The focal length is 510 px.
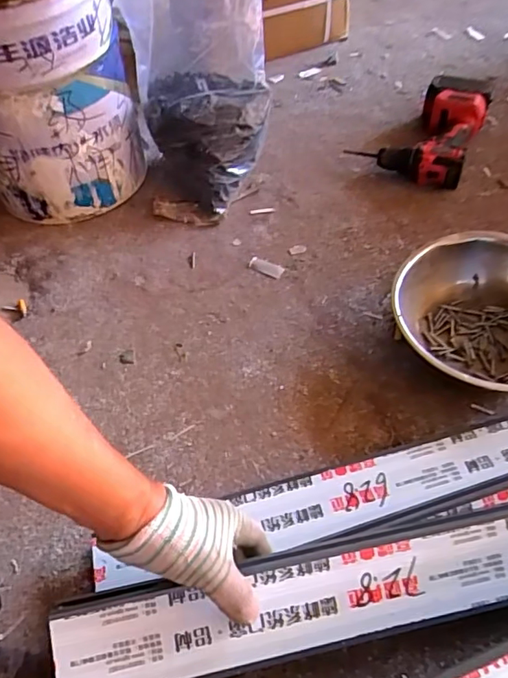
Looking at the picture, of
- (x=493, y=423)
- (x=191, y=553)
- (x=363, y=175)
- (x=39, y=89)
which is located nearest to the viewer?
(x=191, y=553)

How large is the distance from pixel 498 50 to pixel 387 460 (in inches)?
40.14

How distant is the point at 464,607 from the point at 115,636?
28.6 centimetres

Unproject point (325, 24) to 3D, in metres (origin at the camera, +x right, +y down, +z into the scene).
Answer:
(0.163, -0.718, 1.162)

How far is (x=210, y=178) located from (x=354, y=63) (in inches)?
20.81

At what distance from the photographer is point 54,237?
0.837 m

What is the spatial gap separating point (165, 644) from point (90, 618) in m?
0.061

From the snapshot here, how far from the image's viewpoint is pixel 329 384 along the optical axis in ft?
2.132

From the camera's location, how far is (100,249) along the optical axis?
81.9 centimetres

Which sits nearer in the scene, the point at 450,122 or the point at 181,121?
the point at 181,121

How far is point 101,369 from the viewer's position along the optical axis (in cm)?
68.4

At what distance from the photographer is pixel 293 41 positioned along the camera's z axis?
1.172 m

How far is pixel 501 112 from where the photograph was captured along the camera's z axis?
974 mm

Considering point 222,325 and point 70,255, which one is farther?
point 70,255

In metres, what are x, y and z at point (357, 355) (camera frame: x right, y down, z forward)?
(0.137, 0.022, 0.674)

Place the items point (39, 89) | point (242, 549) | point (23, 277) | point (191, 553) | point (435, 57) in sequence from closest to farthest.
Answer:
point (191, 553), point (242, 549), point (39, 89), point (23, 277), point (435, 57)

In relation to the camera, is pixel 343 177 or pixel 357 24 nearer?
pixel 343 177

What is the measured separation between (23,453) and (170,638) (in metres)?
0.198

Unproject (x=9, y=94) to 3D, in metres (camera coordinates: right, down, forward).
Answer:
(-0.322, -0.322, 0.670)

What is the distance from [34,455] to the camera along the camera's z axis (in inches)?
12.63

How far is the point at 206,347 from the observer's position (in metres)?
0.696

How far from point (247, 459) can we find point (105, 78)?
0.580 metres

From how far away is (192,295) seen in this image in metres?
0.755
